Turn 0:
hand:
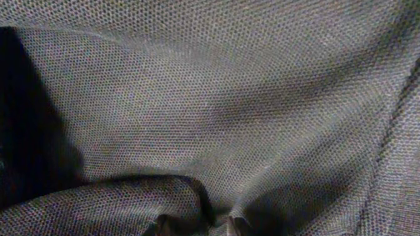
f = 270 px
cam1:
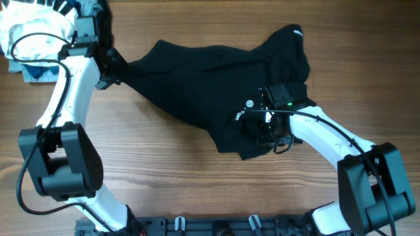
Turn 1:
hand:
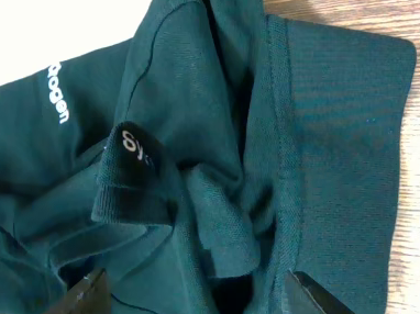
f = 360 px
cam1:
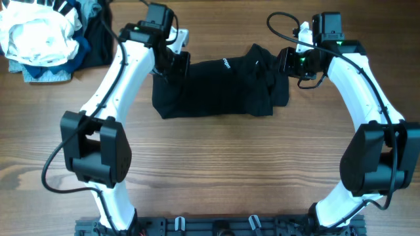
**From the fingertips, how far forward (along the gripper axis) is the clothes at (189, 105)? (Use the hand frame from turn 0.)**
1.7 centimetres

